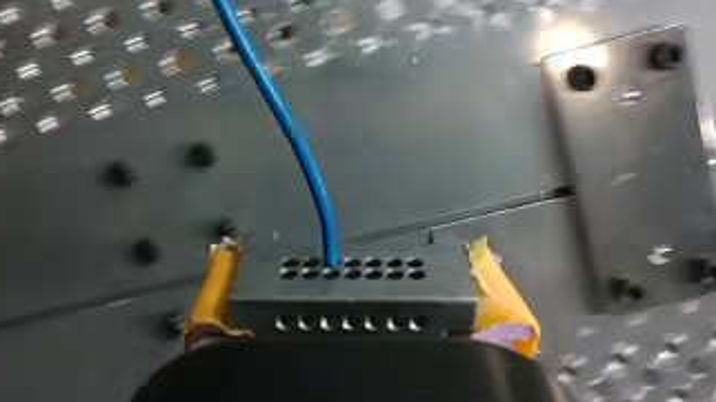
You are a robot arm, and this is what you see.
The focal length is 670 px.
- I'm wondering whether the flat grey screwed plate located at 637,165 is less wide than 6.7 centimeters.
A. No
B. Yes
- B
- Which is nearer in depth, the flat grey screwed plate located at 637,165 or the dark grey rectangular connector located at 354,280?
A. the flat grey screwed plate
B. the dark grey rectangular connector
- B
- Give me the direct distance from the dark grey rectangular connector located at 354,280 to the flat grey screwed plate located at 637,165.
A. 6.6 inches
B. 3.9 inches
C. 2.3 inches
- A
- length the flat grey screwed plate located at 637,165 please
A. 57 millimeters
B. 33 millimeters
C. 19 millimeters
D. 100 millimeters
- D
